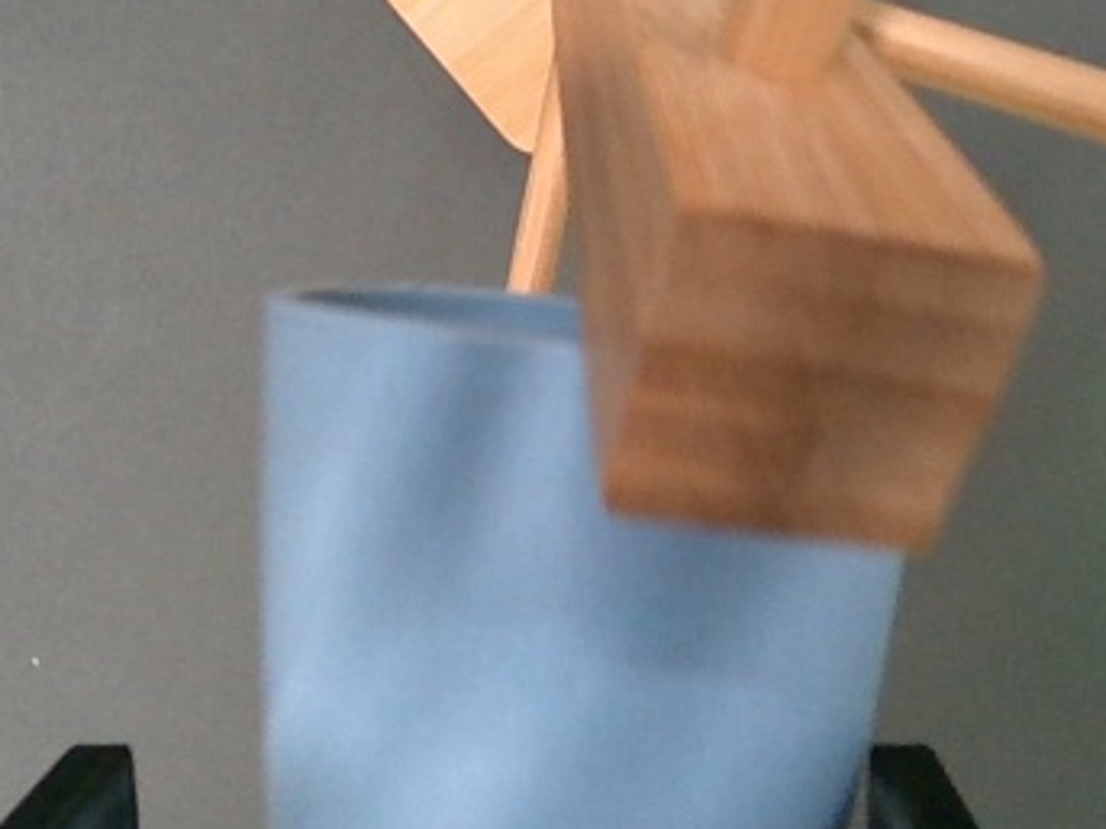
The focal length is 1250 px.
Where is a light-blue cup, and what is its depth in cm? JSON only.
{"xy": [569, 733], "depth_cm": 12.9}
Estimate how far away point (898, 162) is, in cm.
9.5
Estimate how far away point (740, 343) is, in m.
0.085
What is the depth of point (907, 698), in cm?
56.8
